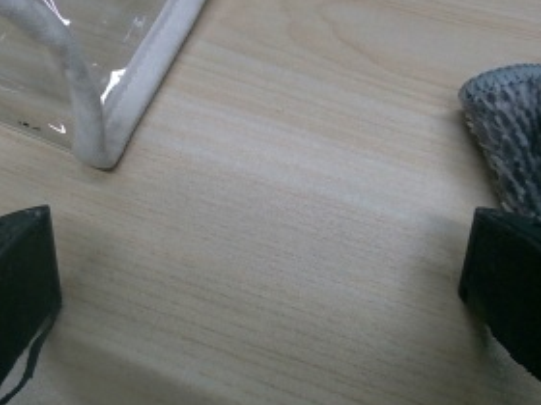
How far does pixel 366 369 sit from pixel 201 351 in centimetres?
3.6

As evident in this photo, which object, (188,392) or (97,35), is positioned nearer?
(188,392)

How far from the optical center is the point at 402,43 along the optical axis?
5.46 inches

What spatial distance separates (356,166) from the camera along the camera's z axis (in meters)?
0.117

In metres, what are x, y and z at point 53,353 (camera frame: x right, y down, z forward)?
(-0.048, 0.033, 0.088)

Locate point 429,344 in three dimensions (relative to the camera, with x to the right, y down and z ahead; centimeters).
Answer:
(3.5, 3.1, 9.8)

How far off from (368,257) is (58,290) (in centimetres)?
7.2

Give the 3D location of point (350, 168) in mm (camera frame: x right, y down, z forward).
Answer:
(21, -9, 116)

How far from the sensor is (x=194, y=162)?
112mm

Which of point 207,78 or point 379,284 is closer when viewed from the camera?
point 379,284

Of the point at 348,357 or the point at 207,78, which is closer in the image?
the point at 348,357

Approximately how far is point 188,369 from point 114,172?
2.11 inches

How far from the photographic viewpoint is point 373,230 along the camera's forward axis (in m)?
0.109

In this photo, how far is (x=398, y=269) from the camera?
0.105m

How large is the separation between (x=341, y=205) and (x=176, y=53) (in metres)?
0.070

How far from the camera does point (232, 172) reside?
0.112 m

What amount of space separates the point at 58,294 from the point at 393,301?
0.076 meters

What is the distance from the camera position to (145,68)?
0.125m

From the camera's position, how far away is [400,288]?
103mm

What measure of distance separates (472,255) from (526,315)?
1.5 cm

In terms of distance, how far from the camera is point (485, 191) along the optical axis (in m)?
0.117
